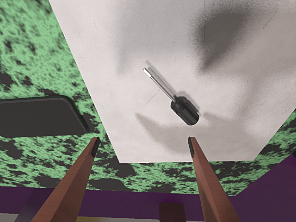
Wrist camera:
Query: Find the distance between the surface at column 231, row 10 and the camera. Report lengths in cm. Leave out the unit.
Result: 10.7
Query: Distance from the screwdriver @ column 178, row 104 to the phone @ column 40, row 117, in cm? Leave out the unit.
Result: 18.0
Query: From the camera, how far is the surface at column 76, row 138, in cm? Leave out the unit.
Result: 22.1
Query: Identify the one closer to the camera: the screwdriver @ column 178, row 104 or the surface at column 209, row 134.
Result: screwdriver @ column 178, row 104
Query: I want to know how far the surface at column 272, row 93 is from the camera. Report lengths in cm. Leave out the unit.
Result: 15.5
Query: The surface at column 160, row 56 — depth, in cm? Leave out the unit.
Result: 13.1
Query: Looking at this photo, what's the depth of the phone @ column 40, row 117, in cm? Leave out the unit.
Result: 18.0
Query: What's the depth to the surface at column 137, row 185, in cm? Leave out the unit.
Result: 34.0
